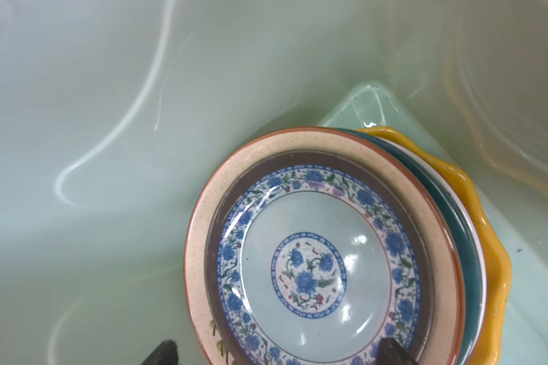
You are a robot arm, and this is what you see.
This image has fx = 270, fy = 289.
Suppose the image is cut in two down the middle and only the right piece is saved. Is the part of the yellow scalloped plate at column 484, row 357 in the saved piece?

yes

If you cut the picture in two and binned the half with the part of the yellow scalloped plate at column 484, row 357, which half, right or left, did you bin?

right

